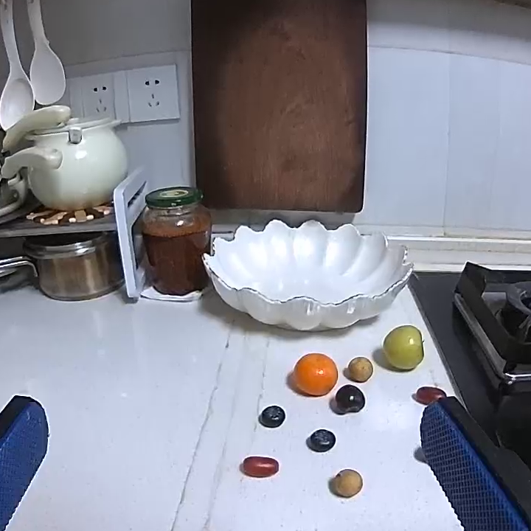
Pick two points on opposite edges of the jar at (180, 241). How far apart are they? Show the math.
Physical span ≈ 9.6 cm
Edge pixels: (143, 241), (210, 241)
Span in the image = 210 − 143 = 67 px
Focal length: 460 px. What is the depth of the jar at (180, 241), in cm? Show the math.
Distance = focal length × physical span ÷ span in the image = 460 × 9.6 ÷ 67 = 65.9 cm
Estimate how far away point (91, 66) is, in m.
0.69
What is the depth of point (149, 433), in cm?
40.6
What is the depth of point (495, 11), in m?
0.56
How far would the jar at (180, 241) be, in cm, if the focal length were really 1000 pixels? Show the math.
Distance = focal length × physical span ÷ span in the image = 1000 × 9.6 ÷ 67 = 143.3 cm
